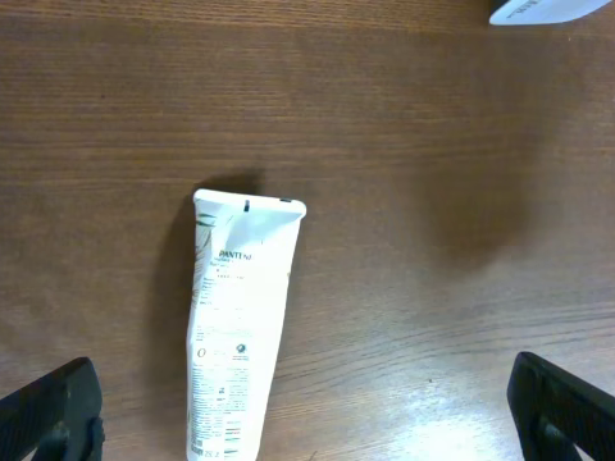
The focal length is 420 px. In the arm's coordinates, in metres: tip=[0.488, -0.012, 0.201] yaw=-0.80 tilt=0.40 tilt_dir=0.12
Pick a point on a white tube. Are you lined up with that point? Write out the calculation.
White tube: at (247, 226)
Spot straight below the gripper: (235, 246)
Offset right in the image ≈ 0.008 m
Offset up in the image ≈ 0.013 m
Image right, in the arm's axes = (cos(yaw), sin(yaw)) = (cos(-0.80), sin(-0.80)) = (0.697, -0.717)
Image up, in the arm's axes = (-sin(yaw), cos(yaw)) = (0.717, 0.697)
Move = offset right * image right + offset up * image up = 0.008 * (0.697, -0.717) + 0.013 * (0.717, 0.697) = (0.015, 0.003) m
New position = tip + move = (0.488, -0.012) + (0.015, 0.003) = (0.503, -0.009) m
Distance to move = sqrt(0.015^2 + 0.003^2) = 0.015 m
Lined up (within 0.02 m)? 0.015 < 0.02, so yes
